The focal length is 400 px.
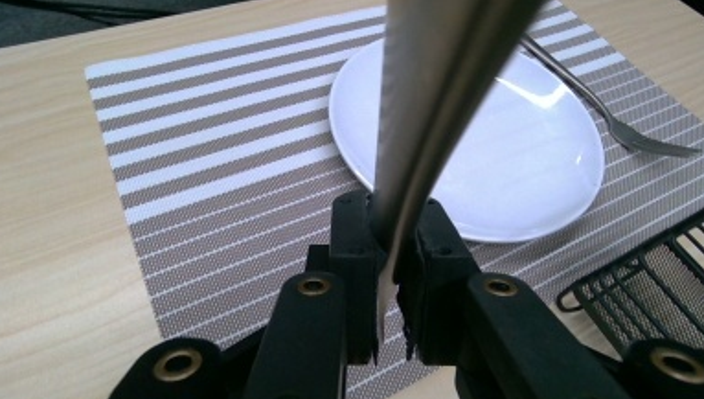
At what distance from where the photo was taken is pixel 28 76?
294 millimetres

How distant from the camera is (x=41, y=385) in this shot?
0.189 meters

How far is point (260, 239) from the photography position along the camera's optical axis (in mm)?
242

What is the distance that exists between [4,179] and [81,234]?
0.068 m

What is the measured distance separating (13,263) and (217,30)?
0.759 ft

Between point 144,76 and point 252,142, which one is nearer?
point 252,142

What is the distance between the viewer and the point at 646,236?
0.273m

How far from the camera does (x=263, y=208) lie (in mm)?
253

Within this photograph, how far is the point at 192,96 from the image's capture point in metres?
0.298

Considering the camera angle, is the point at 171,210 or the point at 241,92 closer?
the point at 171,210

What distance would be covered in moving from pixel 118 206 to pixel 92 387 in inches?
4.06

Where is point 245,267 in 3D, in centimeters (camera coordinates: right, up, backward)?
(-6.2, -4.0, -23.1)

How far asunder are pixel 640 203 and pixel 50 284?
384 millimetres

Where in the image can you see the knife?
(431, 105)

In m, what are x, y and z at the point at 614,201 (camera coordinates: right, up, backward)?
(0.189, -0.001, -0.286)

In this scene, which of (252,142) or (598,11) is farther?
(598,11)

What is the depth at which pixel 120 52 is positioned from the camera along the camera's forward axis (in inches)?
12.49

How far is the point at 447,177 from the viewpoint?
0.276 m
